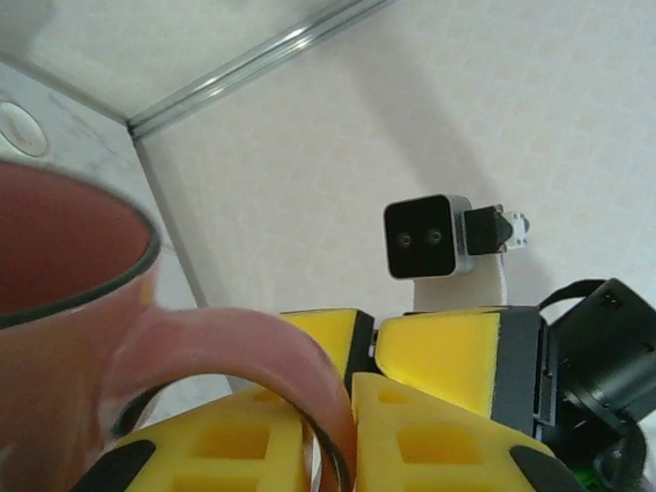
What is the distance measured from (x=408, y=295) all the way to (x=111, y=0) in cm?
58.1

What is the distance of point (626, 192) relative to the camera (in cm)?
68.1

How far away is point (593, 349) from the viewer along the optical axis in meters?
0.24

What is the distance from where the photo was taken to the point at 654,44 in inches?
27.04

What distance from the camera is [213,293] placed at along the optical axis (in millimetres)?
798

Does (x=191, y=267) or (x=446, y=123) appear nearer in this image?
(x=446, y=123)

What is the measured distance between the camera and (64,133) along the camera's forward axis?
23.16 inches

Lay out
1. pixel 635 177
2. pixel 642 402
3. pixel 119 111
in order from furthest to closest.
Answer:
pixel 119 111
pixel 635 177
pixel 642 402

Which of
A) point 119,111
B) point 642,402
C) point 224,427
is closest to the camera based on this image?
point 224,427

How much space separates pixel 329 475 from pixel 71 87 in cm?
75.3

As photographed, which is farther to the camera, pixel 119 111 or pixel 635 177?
pixel 119 111

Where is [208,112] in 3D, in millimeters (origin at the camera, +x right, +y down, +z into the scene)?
(-217, -242, 825)

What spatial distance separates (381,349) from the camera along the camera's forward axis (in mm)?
141

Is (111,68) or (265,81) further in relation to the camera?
(265,81)

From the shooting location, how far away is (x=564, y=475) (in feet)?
0.19

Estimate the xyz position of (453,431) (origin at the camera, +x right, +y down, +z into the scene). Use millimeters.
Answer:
(19, 29, 69)

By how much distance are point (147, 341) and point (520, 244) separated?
0.21 meters

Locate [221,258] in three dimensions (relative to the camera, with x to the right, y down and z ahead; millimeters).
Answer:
(-188, 22, 799)

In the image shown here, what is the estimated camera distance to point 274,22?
29.18 inches

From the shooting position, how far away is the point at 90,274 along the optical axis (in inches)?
4.34

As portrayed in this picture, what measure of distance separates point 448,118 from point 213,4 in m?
0.40

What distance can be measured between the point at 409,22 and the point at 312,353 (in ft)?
2.64

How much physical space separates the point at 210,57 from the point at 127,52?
139mm
